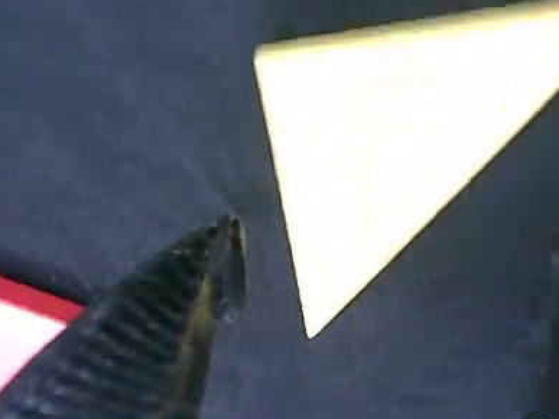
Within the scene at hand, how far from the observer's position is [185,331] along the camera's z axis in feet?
0.33

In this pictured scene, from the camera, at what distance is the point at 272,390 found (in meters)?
0.18

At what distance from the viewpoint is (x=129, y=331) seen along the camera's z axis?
0.10 metres

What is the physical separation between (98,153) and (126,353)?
6.6cm

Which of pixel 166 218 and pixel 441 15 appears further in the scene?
pixel 166 218

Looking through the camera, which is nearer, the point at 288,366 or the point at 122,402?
the point at 122,402

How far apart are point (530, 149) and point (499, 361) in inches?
2.38

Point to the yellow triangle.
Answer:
(413, 120)

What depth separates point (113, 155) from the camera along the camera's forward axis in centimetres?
14.9

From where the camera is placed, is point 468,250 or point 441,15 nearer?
point 441,15

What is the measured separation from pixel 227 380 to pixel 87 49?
9.6cm

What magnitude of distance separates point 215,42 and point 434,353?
97 mm

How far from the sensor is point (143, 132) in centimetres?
14.6

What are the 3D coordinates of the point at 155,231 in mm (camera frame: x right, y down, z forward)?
(-30, 5, 160)

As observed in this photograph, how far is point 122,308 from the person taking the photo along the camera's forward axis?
10.4 cm

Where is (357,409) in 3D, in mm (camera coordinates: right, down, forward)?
(21, 54, 184)

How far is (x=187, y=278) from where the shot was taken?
0.365 feet

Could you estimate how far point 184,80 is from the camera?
0.454 feet
